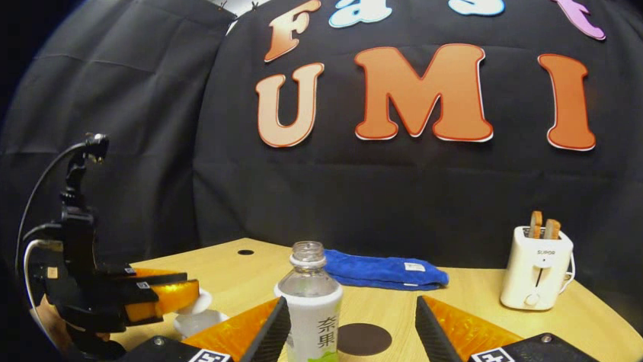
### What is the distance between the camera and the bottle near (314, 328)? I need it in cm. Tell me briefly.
The distance between the lens and the bottle near (314, 328) is 16.8 cm.

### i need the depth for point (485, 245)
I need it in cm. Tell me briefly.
Point (485, 245) lies at roughly 46.0 cm from the camera.

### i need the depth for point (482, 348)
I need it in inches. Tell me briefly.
The estimated depth of point (482, 348) from the camera is 2.4 in.

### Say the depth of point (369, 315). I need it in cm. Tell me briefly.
Point (369, 315) appears at a camera distance of 37.6 cm.

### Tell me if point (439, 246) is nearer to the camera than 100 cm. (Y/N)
Y

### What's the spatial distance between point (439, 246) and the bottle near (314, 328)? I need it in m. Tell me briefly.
The Euclidean distance from point (439, 246) to the bottle near (314, 328) measures 0.460 m.

